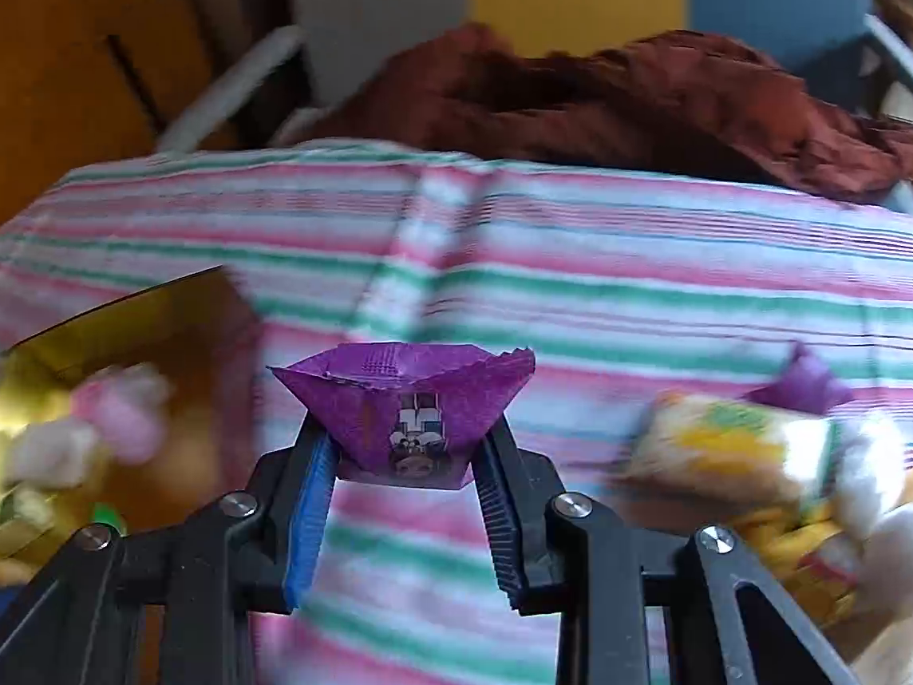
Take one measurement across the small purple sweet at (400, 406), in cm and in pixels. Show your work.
Physical span ≈ 3.3 cm
Endpoints: (397, 484), (403, 343)
Span in the image = sqrt((403 - 397)^2 + (484 - 343)^2) = 141 px
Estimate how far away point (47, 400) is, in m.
0.370
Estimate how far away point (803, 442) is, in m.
0.164
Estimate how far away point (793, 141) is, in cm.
35.7
